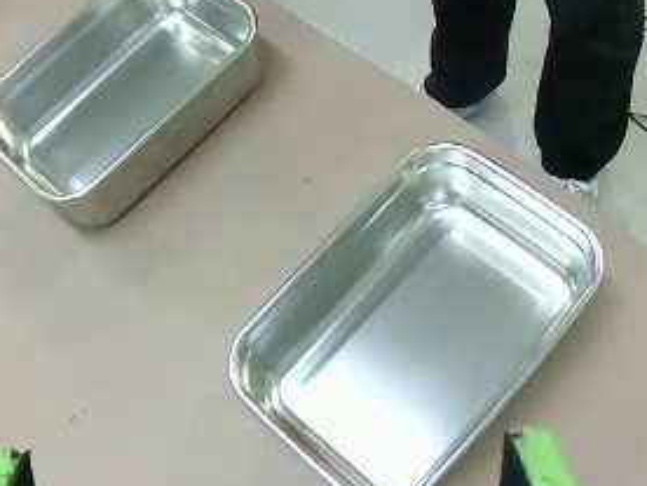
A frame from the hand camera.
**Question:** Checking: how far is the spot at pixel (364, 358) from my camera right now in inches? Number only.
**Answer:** 18.9

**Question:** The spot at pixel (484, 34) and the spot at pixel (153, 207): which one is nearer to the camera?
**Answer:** spot at pixel (153, 207)

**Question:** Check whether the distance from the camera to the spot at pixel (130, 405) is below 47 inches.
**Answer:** Yes.

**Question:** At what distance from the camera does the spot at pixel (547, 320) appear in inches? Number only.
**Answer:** 18.6

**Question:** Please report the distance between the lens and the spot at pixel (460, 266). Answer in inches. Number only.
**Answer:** 19.5

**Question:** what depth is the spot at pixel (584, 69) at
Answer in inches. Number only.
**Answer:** 46.6

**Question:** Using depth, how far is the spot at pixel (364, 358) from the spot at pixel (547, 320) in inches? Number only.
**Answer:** 4.2

